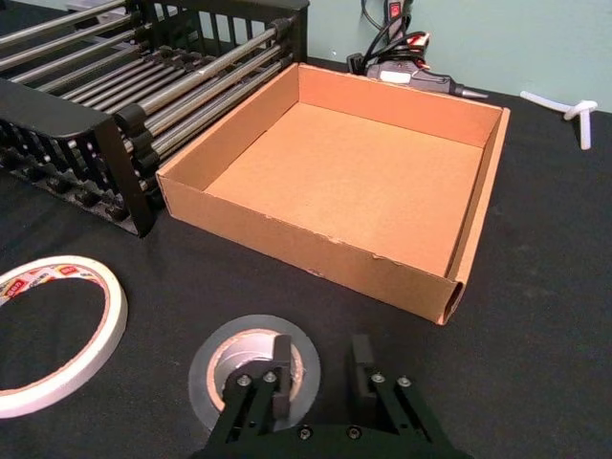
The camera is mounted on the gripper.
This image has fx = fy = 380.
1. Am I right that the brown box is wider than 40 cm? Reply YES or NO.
NO
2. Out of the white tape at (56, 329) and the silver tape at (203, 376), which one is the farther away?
The white tape
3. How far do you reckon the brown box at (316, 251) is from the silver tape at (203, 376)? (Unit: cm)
9.1 cm
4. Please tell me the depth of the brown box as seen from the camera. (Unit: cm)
22.2 cm
